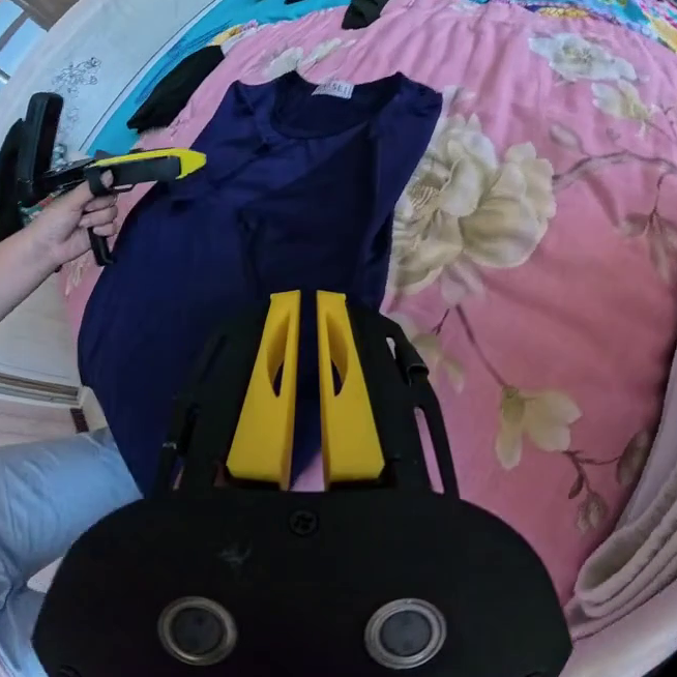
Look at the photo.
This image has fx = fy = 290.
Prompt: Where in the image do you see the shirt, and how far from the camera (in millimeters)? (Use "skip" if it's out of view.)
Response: (272, 201), 296 mm

